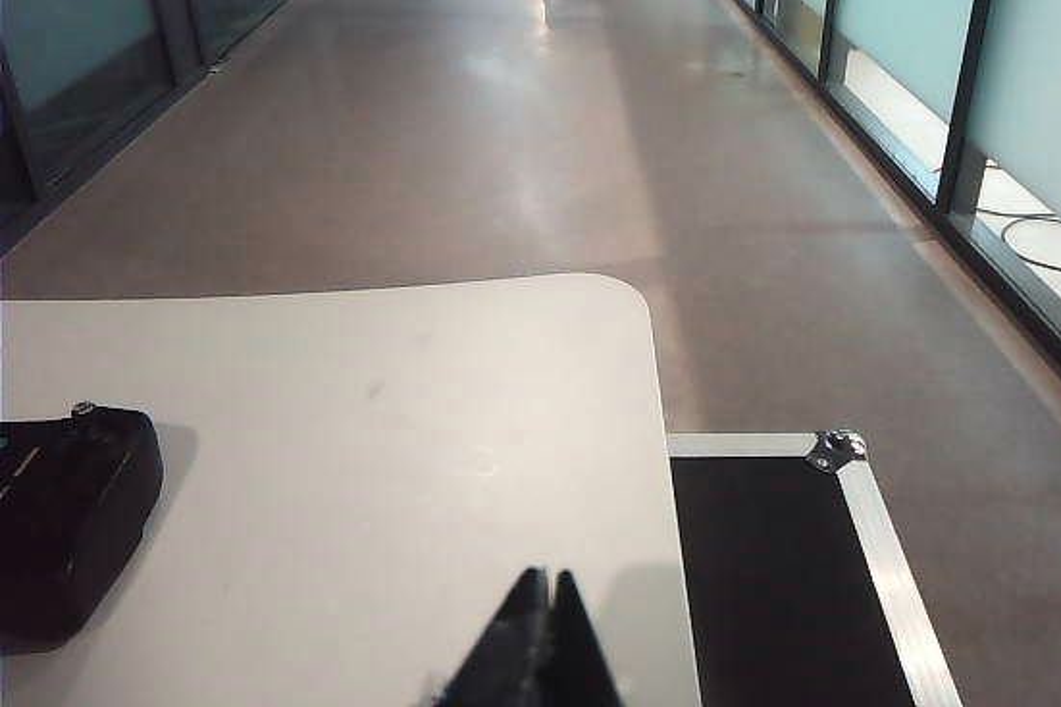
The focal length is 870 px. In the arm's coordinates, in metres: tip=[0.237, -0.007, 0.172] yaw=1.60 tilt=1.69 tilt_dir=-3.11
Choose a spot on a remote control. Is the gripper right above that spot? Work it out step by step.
Remote control: at (68, 515)
Where the gripper would land: below the picture
Offset right in the picture: about -0.219 m
Offset up in the picture: about 0.197 m
Picture right, in the arm's axes = (cos(yaw), sin(yaw)) = (cos(1.60), sin(1.60)) = (-0.029, 1.000)
Picture up, in the arm's axes = (-sin(yaw), cos(yaw)) = (-1.000, -0.029)
Move = offset right * picture right + offset up * picture up = -0.219 * (-0.029, 1.000) + 0.197 * (-1.000, -0.029) = (-0.191, -0.225) m
Goal = tip + move = (0.237, -0.007) + (-0.191, -0.225) = (0.046, -0.232) m
Distance to move = sqrt((-0.191)^2 + (-0.225)^2) = 0.295 m
Lined up (within 0.02 m)? 0.295 >= 0.02, so no
